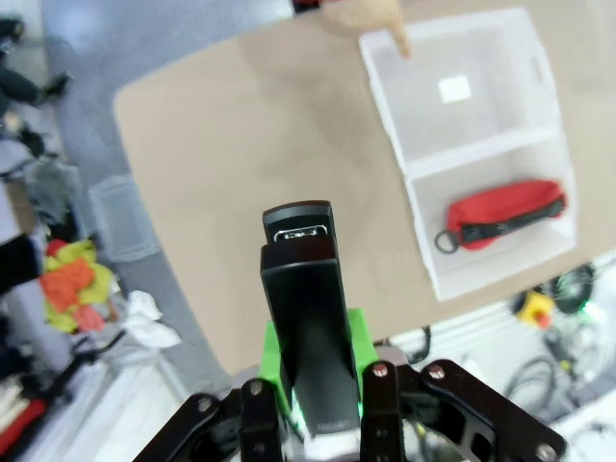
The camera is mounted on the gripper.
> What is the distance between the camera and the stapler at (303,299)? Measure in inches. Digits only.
4.6
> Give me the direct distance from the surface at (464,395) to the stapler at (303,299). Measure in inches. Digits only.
2.4
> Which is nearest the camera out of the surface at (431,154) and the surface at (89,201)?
surface at (431,154)
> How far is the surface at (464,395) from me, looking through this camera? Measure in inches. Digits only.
3.5
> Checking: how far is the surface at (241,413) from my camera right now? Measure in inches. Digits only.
3.8
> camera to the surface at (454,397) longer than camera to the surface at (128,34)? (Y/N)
N.
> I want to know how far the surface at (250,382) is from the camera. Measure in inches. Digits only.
4.2
